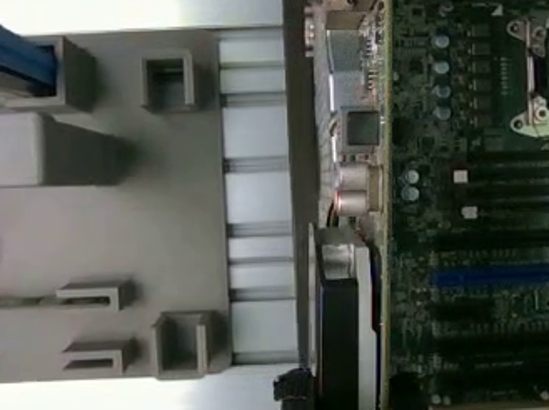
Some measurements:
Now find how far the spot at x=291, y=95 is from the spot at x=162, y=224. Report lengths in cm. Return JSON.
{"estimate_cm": 11.0}
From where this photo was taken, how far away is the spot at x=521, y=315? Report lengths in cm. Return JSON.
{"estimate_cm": 38.3}
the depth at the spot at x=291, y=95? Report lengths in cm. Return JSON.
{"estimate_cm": 38.2}
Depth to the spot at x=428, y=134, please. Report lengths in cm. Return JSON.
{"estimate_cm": 38.0}
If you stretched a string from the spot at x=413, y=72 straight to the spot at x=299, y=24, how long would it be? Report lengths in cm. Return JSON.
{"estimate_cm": 7.1}
